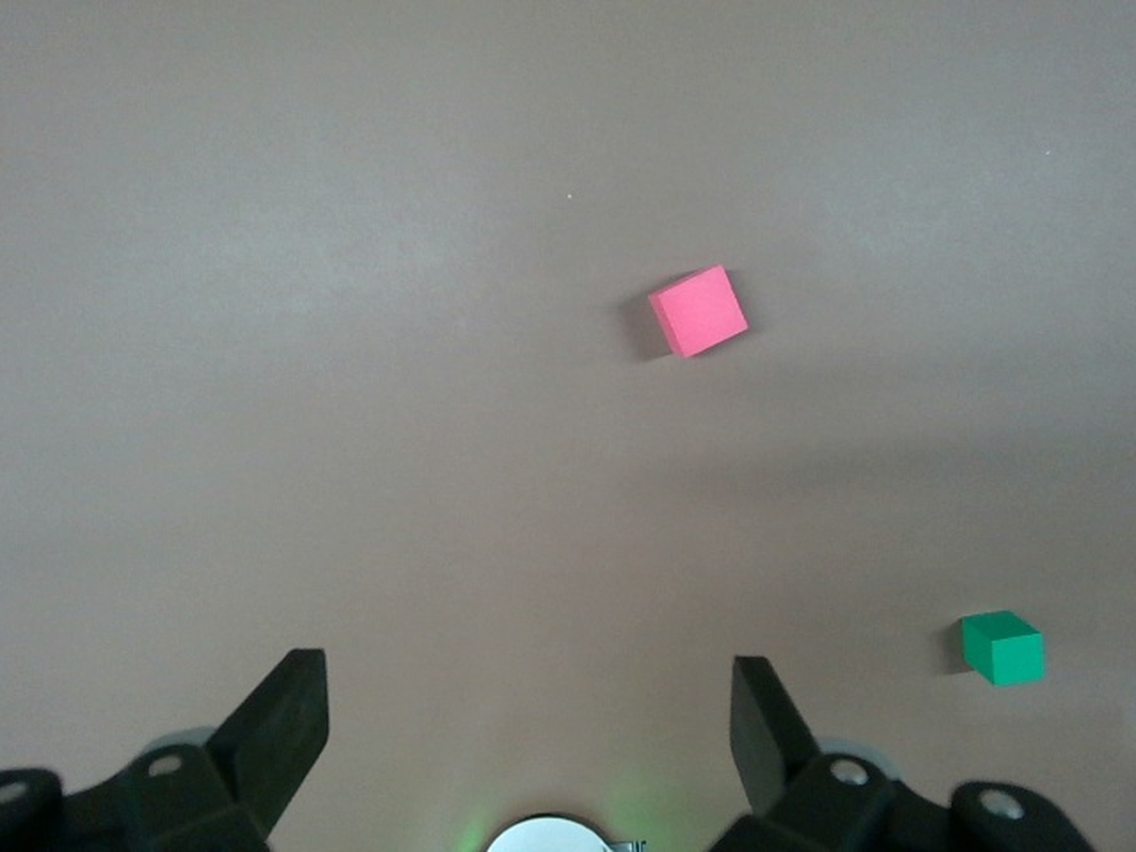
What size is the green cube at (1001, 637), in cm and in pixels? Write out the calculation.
Physical size ≈ 7.0 cm
Endpoints: (999, 611), (1007, 683)
Size in the image = √((1007 − 999)² + (683 − 611)²) = 72 px
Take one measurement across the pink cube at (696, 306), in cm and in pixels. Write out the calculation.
Physical size ≈ 6.0 cm
Endpoints: (685, 280), (713, 345)
Size in the image = √((713 − 685)² + (345 − 280)²) = 71 px
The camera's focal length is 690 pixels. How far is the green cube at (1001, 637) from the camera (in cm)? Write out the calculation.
Depth = focal length × physical size ÷ size in the image = 690 × 7.0 ÷ 72 = 67.1 cm
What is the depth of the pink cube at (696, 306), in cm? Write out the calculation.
Depth = focal length × physical size ÷ size in the image = 690 × 6.0 ÷ 71 = 58.3 cm
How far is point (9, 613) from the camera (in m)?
0.678
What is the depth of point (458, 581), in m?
0.682
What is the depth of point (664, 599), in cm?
69.0
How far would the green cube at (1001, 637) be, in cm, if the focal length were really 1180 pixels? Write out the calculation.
Depth = focal length × physical size ÷ size in the image = 1180 × 7.0 ÷ 72 = 114.7 cm
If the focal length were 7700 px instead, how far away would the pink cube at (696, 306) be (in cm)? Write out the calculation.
Depth = focal length × physical size ÷ size in the image = 7700 × 6.0 ÷ 71 = 650.7 cm
